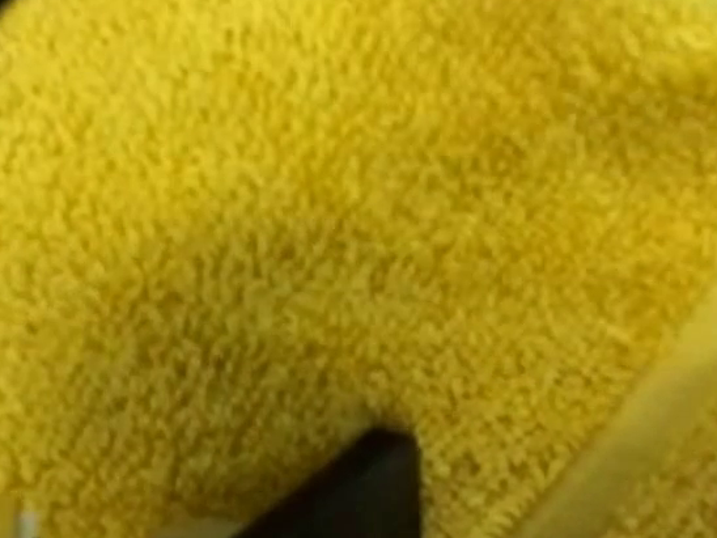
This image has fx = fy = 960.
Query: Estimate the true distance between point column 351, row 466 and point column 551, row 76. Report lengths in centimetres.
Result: 6.4 cm
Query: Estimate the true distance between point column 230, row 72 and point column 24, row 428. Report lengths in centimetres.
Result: 6.4 cm
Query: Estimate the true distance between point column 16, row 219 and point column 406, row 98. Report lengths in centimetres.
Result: 6.2 cm
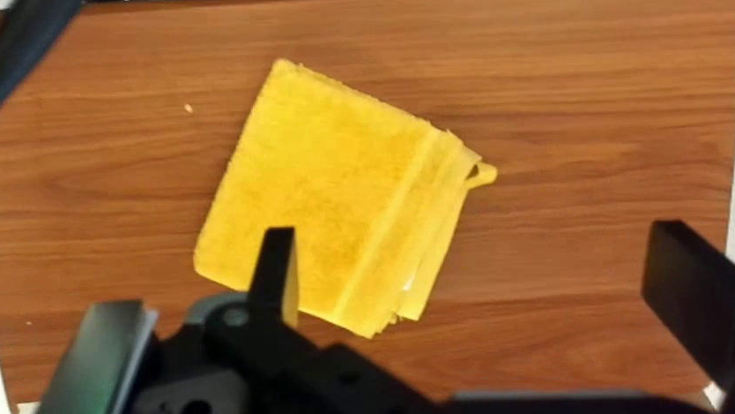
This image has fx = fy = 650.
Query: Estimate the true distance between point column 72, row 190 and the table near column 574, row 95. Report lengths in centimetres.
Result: 40.0 cm
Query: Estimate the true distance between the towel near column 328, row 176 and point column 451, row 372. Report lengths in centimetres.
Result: 21.0 cm
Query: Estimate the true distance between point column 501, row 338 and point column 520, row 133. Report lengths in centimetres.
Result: 17.7 cm
